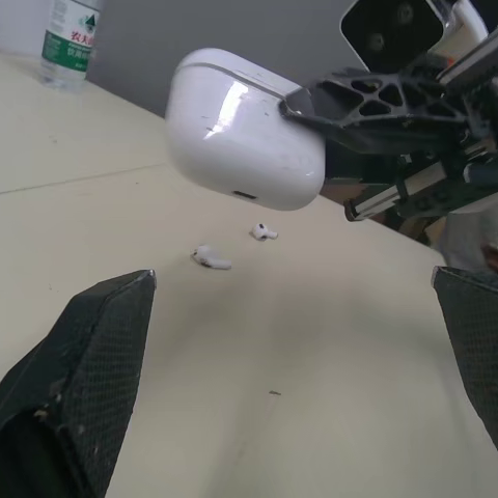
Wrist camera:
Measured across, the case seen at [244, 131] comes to 5 centimeters.
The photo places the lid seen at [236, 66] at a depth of 12 centimeters.
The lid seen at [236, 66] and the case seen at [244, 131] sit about 2 centimeters from each other.
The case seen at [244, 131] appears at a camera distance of 11 centimeters.
